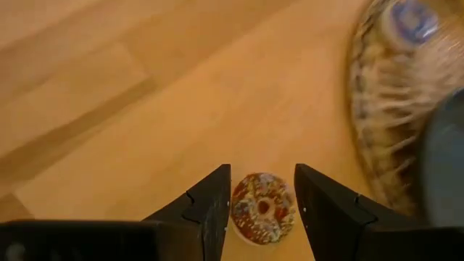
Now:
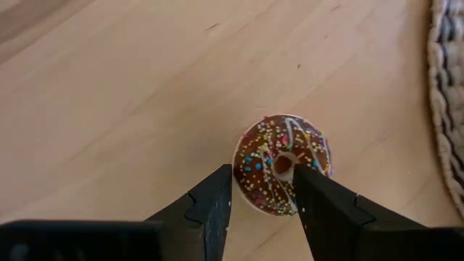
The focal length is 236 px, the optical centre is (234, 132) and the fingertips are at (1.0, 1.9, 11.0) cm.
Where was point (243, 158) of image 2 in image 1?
[236, 204]
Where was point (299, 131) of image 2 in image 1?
[270, 181]
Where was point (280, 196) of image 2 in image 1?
[264, 228]
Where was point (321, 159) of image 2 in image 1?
[288, 199]
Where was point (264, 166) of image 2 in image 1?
[250, 208]
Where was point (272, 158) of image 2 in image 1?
[255, 202]
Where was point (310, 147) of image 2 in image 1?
[279, 192]
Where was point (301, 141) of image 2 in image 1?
[273, 188]
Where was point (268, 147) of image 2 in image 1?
[251, 194]
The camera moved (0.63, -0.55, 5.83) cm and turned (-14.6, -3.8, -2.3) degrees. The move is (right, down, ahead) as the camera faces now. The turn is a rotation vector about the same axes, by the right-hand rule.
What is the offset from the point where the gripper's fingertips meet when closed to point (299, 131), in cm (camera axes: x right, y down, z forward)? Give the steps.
Same point in image 1: (270, 181)
Lens distortion: small, but the parallax is too slight for a reliable depth
Estimated depth ≈ 10.5 cm
Right of the camera = (x − centre x) × depth ÷ focal length = (299 − 234) × 10.5 ÷ 236 = 2.9 cm
Down from the camera = (y − centre y) × depth ÷ focal length = (131 − 132) × 10.5 ÷ 236 = 0.0 cm
From the fingertips = (right, down, depth) − fingertips = (2.9, 0.0, 10.5) − (1.0, 1.9, 11.0) = (1.9, -1.9, -0.5) cm
Between the fingers? no
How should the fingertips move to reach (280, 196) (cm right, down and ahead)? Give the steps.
Same point in image 1: (264, 228)
Lens distortion: small
With the camera's turn undone = (264, 228) rotated by (14.6, 3.8, 2.3) degrees = (275, 165)
Shift in y = 165 − 196 = -31 px
Pixels from centre = 165 − 132 = 33 px
Depth = (focal length × move down − pixels from centre × move ahead) ÷ shift = (236 × (-0.55) − 33 × 5.83) ÷ (-31) = (-129.8 − 192.39) ÷ (-31) = -322.19 ÷ (-31) = 10.4 cm
Right of the camera = (x − centre x) × depth ÷ focal length = (280 − 234) × 10.4 ÷ 236 = 2.0 cm
Down from the camera = (y − centre y) × depth ÷ focal length = (196 − 132) × 10.4 ÷ 236 = 2.8 cm
From the fingertips = (right, down, depth) − fingertips = (2.0, 2.8, 10.4) − (1.0, 1.9, 11.0) = (1.0, 0.9, -0.6) cm
Between the fingers? yes
